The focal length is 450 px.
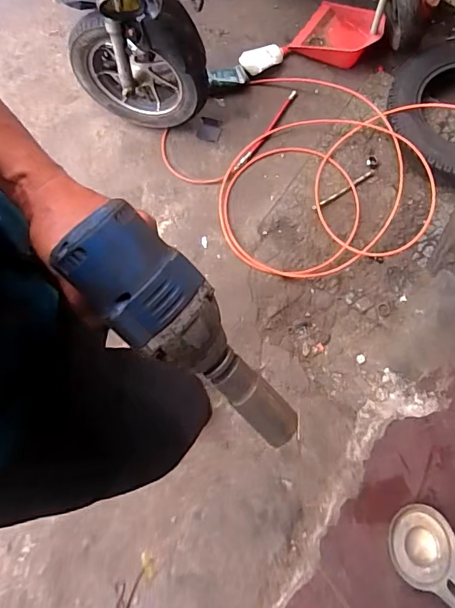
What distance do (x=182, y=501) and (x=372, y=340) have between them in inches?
22.45

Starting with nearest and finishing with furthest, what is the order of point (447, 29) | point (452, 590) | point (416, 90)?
point (452, 590) < point (447, 29) < point (416, 90)

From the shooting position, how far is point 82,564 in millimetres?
1218

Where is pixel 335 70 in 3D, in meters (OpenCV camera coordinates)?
(0.365, -0.792, 1.347)

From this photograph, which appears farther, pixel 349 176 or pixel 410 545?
pixel 349 176

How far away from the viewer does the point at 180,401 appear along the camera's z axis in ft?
2.011

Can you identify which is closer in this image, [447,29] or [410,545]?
[410,545]

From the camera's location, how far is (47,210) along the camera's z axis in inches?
13.06

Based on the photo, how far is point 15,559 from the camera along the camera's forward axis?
4.043 feet

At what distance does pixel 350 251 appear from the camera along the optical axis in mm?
1246

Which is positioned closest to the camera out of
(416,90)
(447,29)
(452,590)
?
(452,590)

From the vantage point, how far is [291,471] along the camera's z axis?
3.873ft

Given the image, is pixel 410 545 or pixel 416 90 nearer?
pixel 410 545

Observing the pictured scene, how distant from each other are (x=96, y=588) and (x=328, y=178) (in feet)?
3.538

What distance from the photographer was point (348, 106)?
1.322 metres

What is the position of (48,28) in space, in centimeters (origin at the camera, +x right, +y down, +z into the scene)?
(-64.7, -98.7, 148.8)

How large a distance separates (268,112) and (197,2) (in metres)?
0.612

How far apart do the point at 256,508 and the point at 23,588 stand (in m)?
0.501

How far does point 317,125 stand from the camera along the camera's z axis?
1.316m

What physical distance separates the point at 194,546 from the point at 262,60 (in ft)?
4.276

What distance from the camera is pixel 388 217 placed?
124.7 cm

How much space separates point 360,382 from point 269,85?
0.931 metres

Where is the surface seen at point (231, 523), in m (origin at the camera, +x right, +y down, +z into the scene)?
(0.026, 0.435, 1.182)
